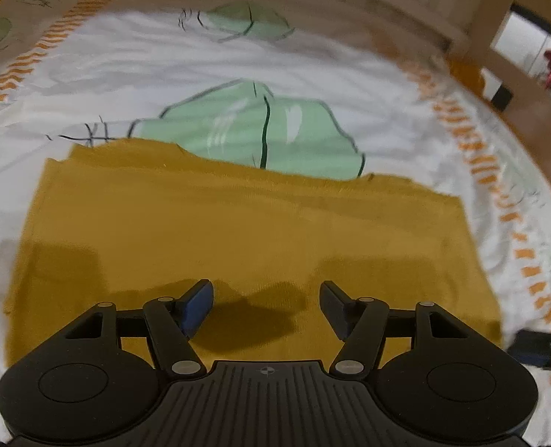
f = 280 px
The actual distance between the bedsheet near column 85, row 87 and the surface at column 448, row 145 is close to 53.0 centimeters.
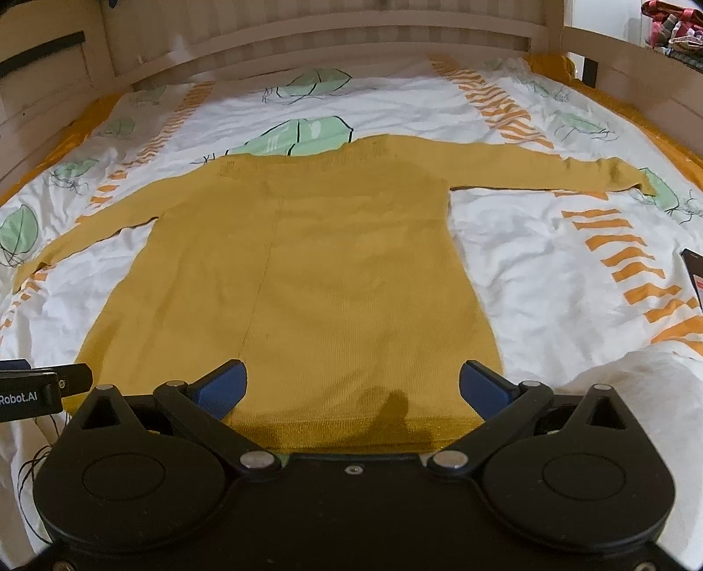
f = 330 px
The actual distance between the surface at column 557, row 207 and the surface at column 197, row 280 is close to 40.0 centimeters.
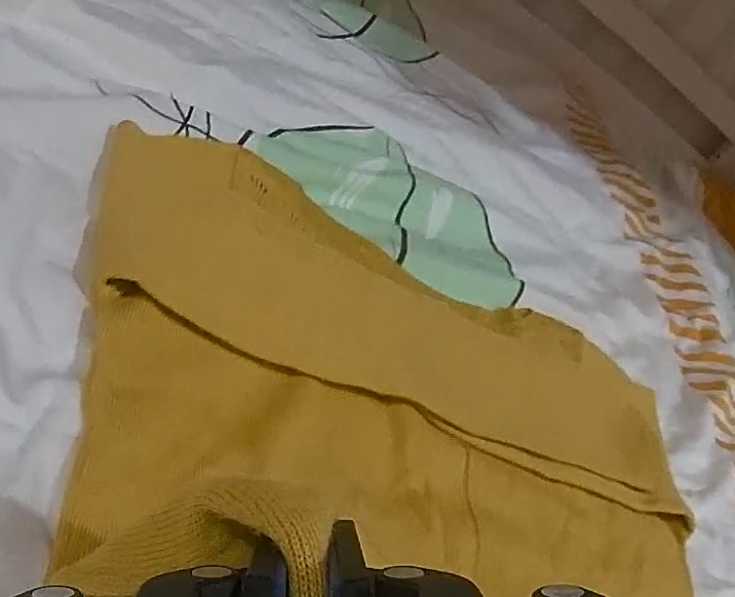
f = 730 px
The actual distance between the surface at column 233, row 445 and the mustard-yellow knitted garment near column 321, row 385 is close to 6.6 centimeters.
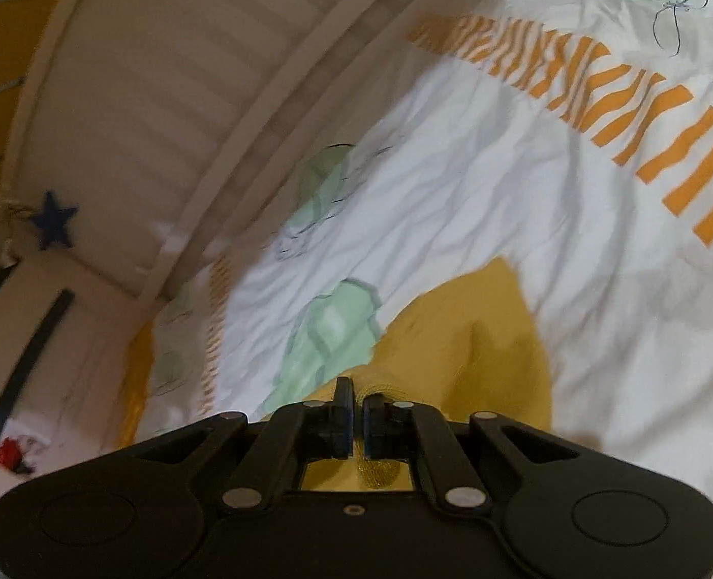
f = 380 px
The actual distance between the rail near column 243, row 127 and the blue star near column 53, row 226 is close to 81.7 centimeters.
